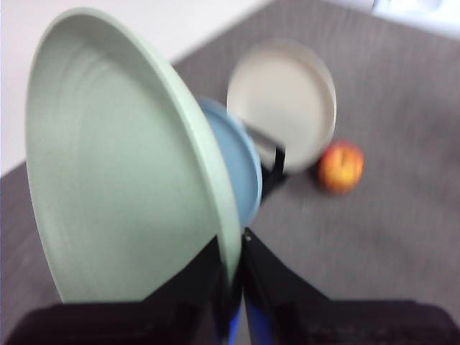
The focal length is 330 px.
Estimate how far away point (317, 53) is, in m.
0.754
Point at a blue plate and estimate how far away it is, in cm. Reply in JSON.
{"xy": [237, 147], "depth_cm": 40.8}
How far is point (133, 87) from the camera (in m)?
0.162
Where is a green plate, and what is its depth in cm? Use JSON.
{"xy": [131, 192], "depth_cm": 17.8}
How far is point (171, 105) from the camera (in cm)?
14.4
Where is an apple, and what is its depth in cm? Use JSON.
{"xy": [342, 159], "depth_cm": 48.8}
